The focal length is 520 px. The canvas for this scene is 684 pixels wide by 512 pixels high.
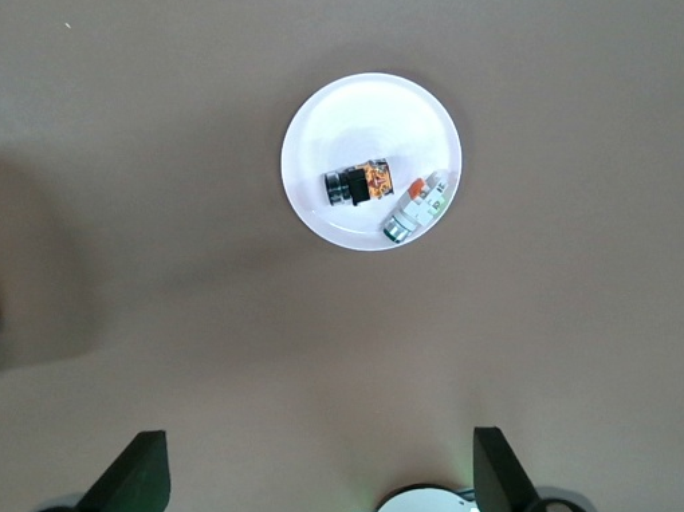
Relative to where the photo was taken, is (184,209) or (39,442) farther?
(39,442)

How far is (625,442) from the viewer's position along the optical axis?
70.3cm

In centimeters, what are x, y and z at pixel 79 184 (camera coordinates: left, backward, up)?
(27.9, -55.5, 7.7)

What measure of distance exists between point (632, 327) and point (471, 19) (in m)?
0.418

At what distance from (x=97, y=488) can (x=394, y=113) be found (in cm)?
46.3

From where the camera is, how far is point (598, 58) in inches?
19.95

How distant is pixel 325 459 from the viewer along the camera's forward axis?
2.324 ft

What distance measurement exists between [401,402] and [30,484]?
1.718ft

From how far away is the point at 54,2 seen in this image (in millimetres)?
485

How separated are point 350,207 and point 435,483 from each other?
1.398ft

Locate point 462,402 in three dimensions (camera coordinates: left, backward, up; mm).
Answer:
(-157, -673, -191)

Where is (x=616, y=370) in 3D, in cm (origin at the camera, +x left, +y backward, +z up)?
(-35.2, -65.5, -14.7)

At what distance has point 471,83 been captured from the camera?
51.6 cm

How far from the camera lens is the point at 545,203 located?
56.6 centimetres

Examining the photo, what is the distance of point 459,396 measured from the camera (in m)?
0.668

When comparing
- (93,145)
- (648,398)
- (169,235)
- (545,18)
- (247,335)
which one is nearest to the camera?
(545,18)

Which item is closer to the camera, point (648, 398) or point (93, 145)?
point (93, 145)

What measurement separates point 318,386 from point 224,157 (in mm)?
307

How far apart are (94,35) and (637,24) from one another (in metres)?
0.527

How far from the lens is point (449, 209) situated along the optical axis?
569mm

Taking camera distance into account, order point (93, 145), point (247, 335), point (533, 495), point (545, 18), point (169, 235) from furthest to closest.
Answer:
point (247, 335), point (169, 235), point (93, 145), point (545, 18), point (533, 495)

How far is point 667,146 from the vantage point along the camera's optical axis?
54.2cm

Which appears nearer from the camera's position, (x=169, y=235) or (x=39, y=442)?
(x=169, y=235)
